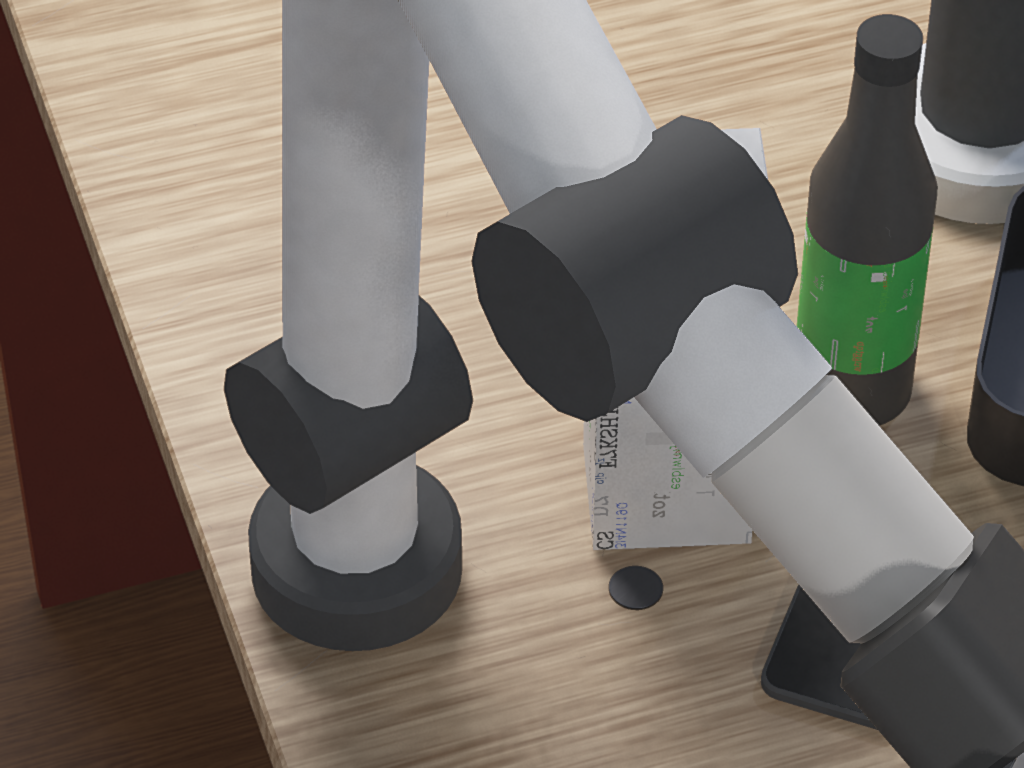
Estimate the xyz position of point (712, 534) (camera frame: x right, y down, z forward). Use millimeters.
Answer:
(95, 72, 1638)

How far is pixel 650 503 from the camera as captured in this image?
1.619 meters

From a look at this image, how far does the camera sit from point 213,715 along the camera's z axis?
2.545 metres

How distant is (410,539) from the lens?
1.594 metres

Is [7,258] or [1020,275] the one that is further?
[7,258]

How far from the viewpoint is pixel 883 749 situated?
1563 millimetres

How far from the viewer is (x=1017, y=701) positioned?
1.127 m

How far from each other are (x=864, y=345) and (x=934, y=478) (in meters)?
0.077

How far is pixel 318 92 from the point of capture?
4.441ft

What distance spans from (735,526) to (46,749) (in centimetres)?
101.5

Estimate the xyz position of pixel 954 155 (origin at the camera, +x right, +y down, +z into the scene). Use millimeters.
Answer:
(228, -118, 1776)

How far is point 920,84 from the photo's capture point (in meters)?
1.813

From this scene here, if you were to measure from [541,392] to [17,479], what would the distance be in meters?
1.563

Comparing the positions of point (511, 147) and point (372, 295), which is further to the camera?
point (372, 295)

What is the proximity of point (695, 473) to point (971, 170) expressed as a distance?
26.9 cm

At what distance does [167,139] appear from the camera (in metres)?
1.834

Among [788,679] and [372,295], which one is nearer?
[372,295]
